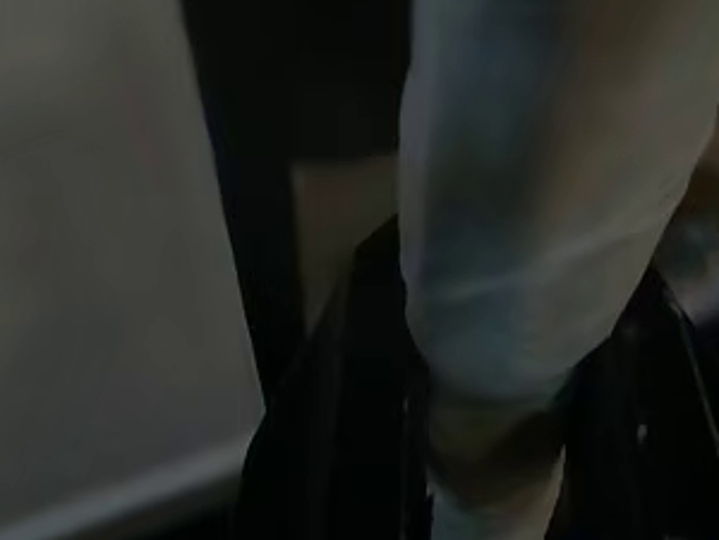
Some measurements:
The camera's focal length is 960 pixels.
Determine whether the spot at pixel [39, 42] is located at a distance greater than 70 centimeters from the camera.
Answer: no
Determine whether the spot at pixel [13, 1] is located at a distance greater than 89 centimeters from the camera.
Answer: no
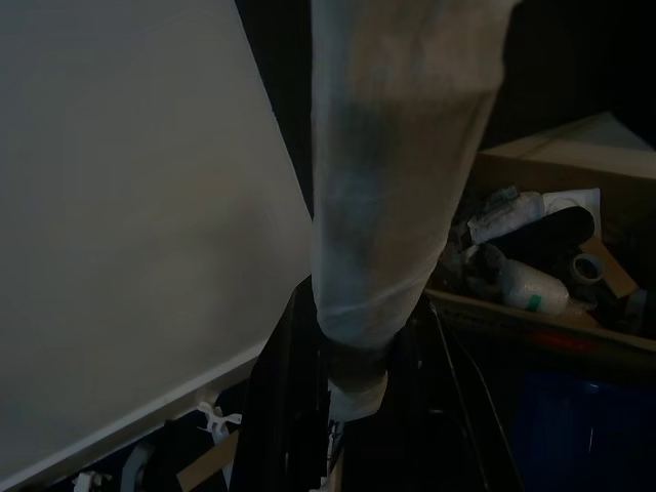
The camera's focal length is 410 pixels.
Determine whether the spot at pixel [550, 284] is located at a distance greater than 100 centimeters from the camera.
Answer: no
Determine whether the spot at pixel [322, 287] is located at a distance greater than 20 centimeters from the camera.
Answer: no
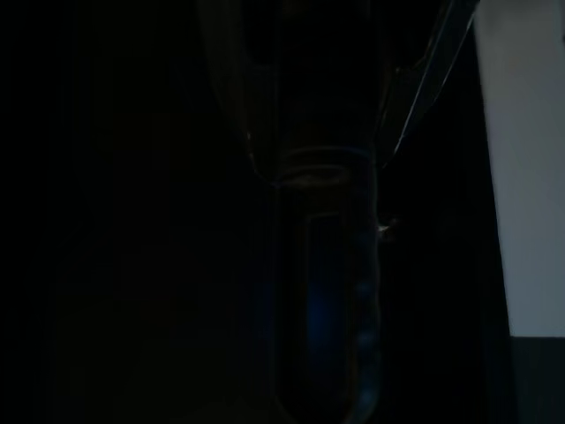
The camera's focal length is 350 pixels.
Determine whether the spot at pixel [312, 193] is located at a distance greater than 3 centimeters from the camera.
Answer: yes
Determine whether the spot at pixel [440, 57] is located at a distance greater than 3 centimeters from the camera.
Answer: yes
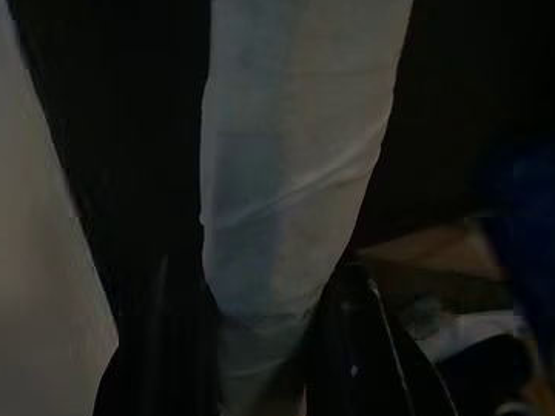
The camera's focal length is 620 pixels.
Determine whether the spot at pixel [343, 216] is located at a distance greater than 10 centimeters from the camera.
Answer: no
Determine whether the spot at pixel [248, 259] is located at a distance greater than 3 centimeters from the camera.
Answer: yes
